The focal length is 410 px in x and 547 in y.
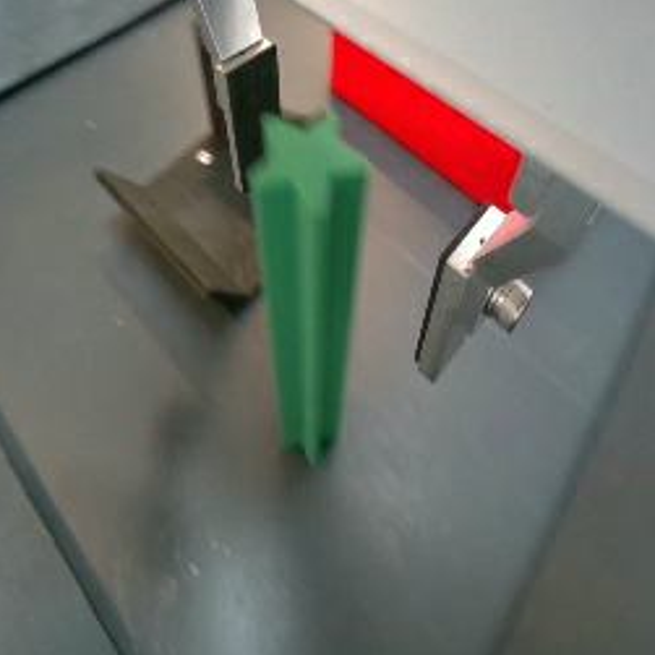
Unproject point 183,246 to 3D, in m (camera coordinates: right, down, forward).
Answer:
(-0.095, -0.040, 0.267)

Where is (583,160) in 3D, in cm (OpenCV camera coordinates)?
(4.0, -2.0, 6.5)

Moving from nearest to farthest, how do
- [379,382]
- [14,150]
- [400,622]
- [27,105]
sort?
[400,622]
[379,382]
[14,150]
[27,105]

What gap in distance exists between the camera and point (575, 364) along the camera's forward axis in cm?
27.0

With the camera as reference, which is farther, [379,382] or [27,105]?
[27,105]

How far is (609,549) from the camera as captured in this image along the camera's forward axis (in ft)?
0.639

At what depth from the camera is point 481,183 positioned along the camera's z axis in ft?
1.040

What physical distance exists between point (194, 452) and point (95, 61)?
0.334 meters

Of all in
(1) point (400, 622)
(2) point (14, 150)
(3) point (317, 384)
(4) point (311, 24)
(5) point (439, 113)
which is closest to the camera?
(3) point (317, 384)

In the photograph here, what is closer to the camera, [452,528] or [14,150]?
[452,528]

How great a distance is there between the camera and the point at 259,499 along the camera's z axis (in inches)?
8.90

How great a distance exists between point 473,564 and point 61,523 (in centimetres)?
22.3

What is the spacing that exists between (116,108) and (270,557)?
0.327m

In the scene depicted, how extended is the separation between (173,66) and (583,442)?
16.41 inches

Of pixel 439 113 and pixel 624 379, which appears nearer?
pixel 624 379

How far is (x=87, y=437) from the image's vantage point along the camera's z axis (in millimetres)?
237

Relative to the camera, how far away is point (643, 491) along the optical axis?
20.3 centimetres

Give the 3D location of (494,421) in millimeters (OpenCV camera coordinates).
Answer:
(102, 43, 250)

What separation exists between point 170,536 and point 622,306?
31.7cm

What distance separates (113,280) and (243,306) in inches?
3.76

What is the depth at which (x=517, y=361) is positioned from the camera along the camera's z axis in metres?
0.269

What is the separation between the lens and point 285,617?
0.664 feet

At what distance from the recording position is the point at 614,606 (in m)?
0.179
